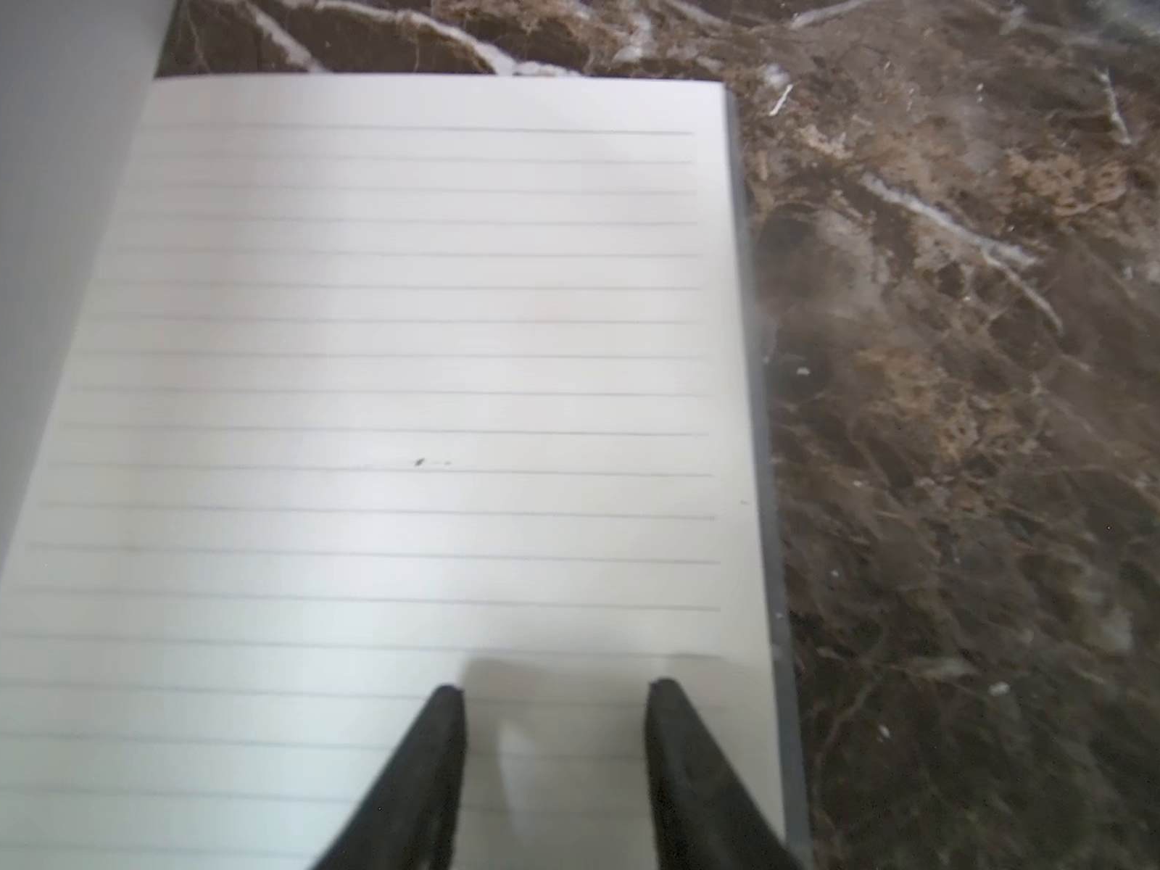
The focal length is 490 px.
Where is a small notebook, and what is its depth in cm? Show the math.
Location: (396, 466)
Edges: (33, 473), (757, 473)
Apparent span = 757 − 33 = 724 px
Physical span ≈ 17.6 cm
Distance = focal length × physical span ÷ apparent span = 490 × 17.6 ÷ 724 = 11.9 cm
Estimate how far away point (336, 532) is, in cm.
11.2
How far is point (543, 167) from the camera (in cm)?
13.6
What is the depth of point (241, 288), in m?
0.13
